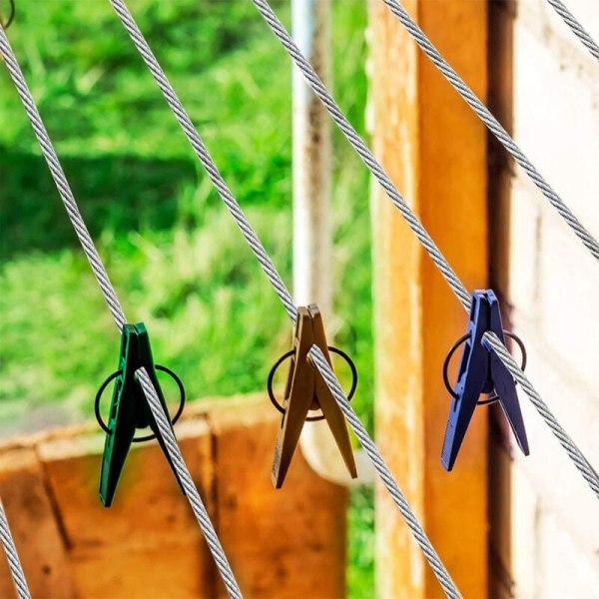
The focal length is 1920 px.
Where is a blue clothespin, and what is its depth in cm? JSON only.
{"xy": [481, 377], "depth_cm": 75.1}
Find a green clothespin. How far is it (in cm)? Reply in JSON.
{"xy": [130, 408], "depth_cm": 74.6}
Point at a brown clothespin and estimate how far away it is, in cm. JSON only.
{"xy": [308, 395], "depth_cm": 75.5}
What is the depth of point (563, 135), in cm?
92.1
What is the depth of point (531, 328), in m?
0.99
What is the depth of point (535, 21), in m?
0.95
